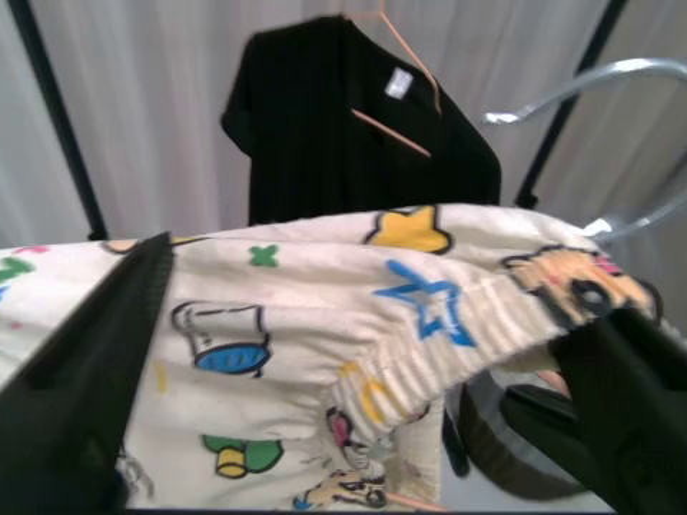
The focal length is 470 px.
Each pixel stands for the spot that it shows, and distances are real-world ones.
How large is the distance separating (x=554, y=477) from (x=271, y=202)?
868 millimetres

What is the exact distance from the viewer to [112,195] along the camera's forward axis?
1.41 m

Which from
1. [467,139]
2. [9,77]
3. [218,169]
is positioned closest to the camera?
[467,139]

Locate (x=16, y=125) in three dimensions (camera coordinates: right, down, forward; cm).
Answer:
(-85.9, -34.9, 114.9)

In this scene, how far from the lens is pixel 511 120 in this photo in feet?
4.38

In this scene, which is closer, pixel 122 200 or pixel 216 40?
pixel 216 40

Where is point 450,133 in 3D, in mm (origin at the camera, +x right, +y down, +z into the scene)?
(124, -145, 560)

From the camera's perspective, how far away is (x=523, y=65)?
1235 mm

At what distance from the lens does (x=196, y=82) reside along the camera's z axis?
1.19 meters

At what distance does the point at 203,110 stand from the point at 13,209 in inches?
27.11

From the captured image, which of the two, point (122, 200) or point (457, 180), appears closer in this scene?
point (457, 180)

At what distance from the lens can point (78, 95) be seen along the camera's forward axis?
1141mm

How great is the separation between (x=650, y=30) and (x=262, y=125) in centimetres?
108.4

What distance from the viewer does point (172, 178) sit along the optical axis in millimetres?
1405

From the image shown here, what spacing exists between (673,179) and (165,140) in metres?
1.64

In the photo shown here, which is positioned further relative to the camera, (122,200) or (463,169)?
(122,200)

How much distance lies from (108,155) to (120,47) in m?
0.34

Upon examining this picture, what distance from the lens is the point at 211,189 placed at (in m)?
1.47

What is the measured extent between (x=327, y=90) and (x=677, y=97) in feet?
4.10

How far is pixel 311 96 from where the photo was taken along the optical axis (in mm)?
639

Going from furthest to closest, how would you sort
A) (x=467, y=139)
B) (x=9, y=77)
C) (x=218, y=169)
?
(x=218, y=169)
(x=9, y=77)
(x=467, y=139)

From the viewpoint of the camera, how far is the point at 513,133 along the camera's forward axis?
1.41 m

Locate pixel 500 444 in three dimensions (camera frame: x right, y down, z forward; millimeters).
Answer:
(365, 440, 1117)
